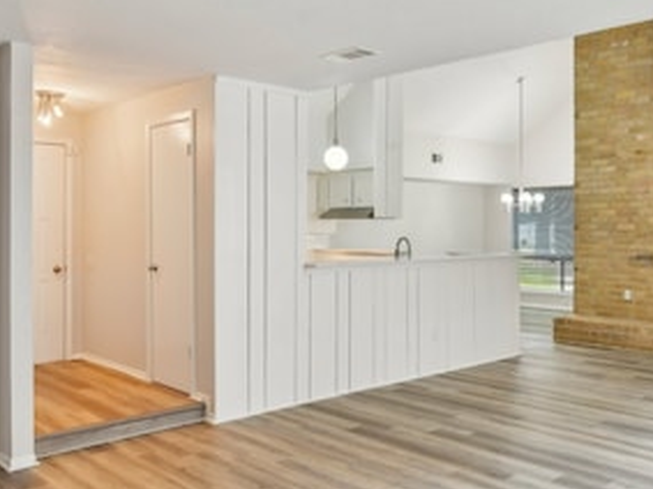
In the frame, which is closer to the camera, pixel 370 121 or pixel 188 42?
pixel 188 42

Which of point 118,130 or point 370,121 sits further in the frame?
point 370,121

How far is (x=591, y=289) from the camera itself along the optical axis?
28.5ft

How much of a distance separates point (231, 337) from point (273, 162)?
1.38 metres

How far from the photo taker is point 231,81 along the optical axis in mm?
5174

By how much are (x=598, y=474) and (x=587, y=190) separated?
5.44 m

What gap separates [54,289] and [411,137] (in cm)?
573

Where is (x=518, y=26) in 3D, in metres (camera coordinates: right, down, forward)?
(1.05, -1.19, 3.82)

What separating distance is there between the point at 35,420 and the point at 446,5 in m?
3.75

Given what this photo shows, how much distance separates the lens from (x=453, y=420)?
16.7 ft

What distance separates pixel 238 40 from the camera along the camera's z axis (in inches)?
164

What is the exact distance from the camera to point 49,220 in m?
6.77

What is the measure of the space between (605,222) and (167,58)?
605 centimetres

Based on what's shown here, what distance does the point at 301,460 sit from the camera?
4.25m

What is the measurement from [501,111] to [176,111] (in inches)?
270

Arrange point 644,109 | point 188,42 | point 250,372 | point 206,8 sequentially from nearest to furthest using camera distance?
point 206,8 → point 188,42 → point 250,372 → point 644,109

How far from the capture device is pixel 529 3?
11.2ft

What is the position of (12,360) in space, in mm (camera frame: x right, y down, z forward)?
(-1855, 695, 4191)

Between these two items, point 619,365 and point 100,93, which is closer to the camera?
point 100,93

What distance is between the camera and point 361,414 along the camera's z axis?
528cm

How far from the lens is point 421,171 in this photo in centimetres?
1065

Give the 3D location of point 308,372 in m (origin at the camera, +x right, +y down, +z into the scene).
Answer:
(-0.14, 1.04, 5.64)

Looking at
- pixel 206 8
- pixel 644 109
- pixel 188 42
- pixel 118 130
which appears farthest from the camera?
pixel 644 109
